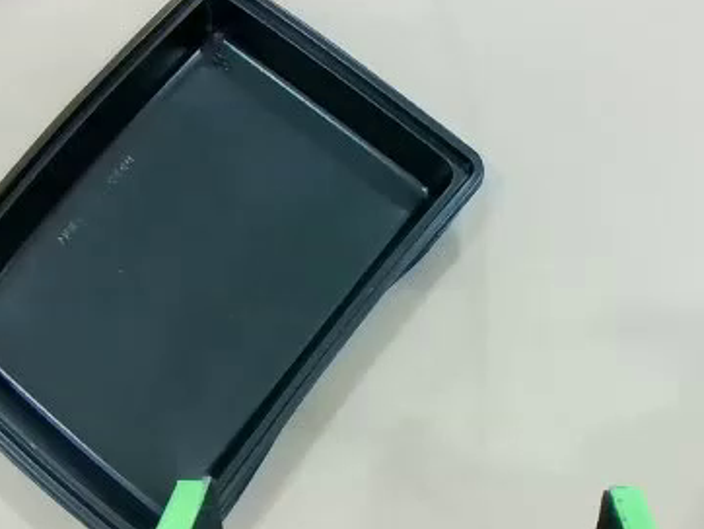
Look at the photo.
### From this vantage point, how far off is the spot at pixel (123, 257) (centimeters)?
Looks like 26 cm.

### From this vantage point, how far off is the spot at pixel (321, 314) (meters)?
About 0.26 m from the camera.

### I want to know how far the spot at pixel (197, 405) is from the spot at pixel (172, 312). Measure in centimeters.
Straight line: 4 cm.

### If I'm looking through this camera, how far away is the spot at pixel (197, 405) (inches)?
Depth: 10 in.

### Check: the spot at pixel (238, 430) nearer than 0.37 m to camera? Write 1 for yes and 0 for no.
1

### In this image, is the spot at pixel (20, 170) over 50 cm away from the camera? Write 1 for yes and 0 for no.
0

